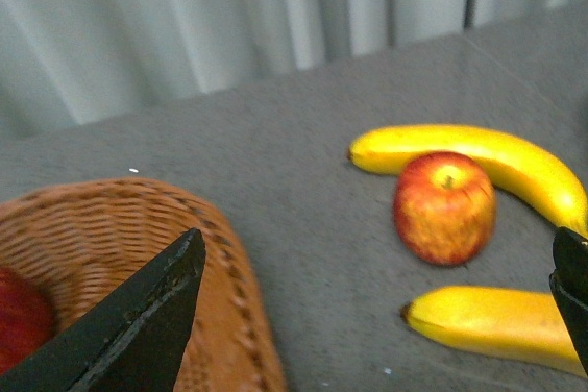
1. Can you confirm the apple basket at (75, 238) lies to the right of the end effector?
no
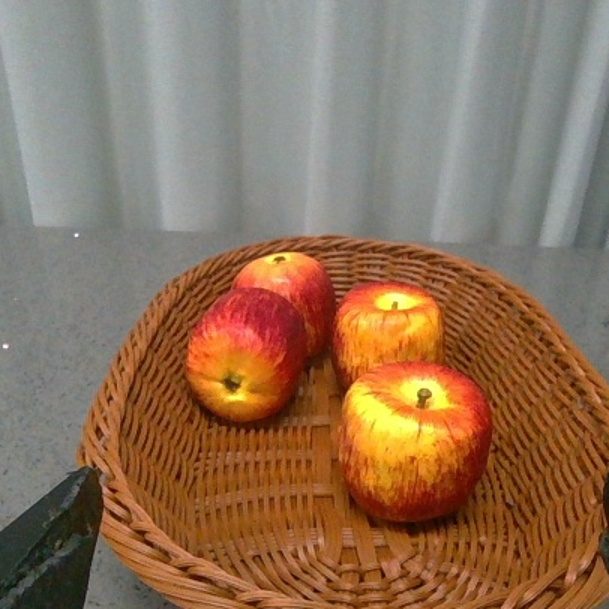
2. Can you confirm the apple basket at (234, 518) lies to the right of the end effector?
no
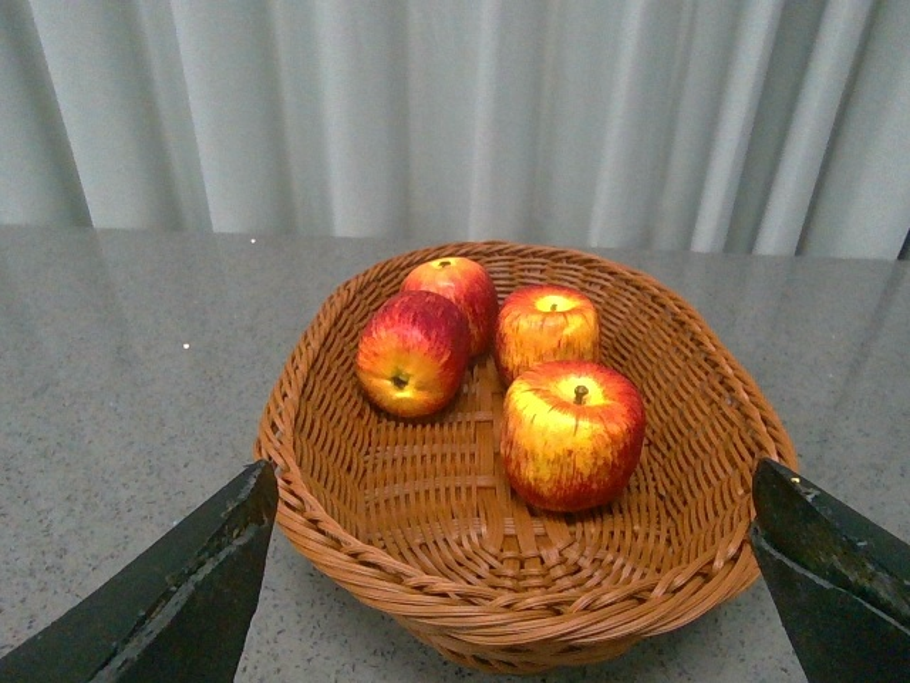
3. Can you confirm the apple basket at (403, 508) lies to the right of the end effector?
no
